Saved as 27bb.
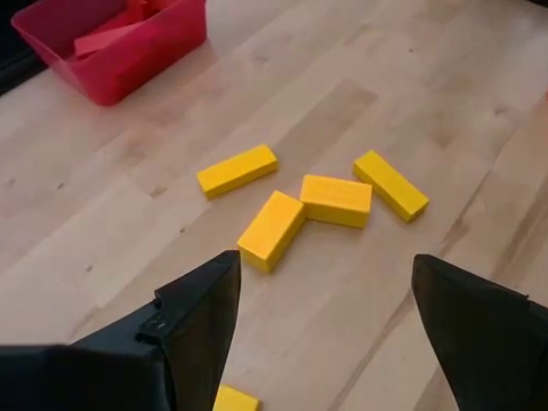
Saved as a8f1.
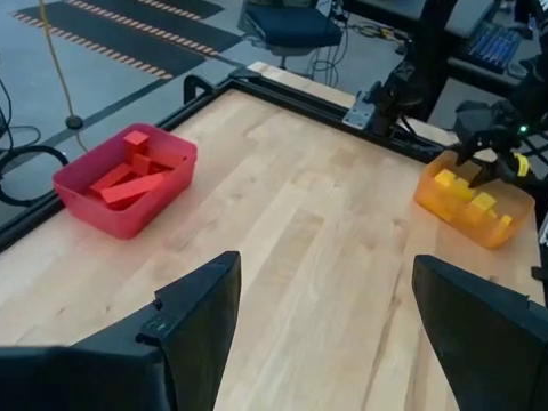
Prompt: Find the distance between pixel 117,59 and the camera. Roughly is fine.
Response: 113 inches

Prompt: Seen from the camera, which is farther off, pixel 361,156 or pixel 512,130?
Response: pixel 361,156

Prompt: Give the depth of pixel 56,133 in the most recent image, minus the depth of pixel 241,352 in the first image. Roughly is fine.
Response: 72 inches

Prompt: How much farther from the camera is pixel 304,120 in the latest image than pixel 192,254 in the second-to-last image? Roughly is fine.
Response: 20 inches

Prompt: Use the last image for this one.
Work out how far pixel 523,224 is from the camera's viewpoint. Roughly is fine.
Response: 27 inches

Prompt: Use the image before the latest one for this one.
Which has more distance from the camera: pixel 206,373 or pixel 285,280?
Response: pixel 285,280

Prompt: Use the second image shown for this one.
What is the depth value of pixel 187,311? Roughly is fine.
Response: 3 inches

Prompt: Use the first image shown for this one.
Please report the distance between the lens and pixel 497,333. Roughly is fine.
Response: 3 inches

